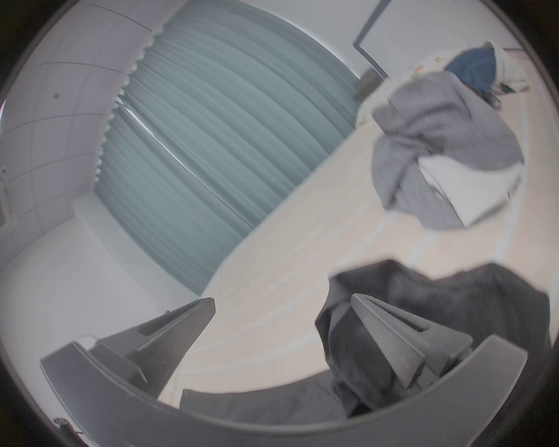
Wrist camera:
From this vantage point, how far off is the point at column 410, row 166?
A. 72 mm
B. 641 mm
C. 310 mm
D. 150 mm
D.
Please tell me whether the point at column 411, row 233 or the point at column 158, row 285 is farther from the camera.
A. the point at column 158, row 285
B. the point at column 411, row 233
A.
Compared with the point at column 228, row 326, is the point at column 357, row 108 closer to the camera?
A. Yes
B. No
B.
